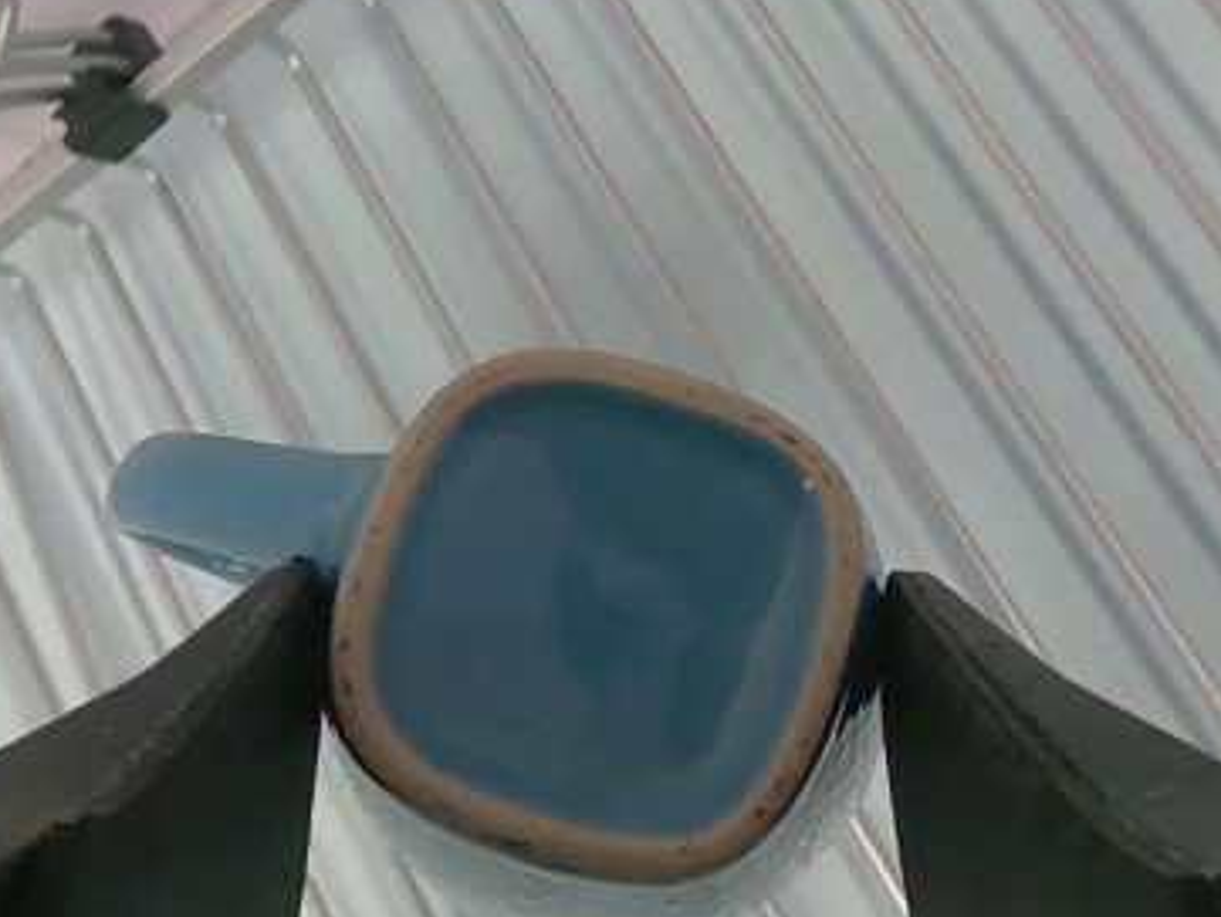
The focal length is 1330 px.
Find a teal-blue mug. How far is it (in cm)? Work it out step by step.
Position in the image: (600, 573)
Opposite edges: (349, 760), (759, 407)
Size in pixels = √((759 - 349)² + (760 - 407)²) = 541 px
Actual size ≈ 5.2 cm
Depth = focal length × actual size / size in pixels = 1330 × 5.2 / 541 = 12.8 cm
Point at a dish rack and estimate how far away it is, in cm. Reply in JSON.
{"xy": [1097, 65], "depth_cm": 29.2}
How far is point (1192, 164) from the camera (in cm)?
28.5
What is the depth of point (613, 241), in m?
0.330
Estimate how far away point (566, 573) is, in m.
0.128
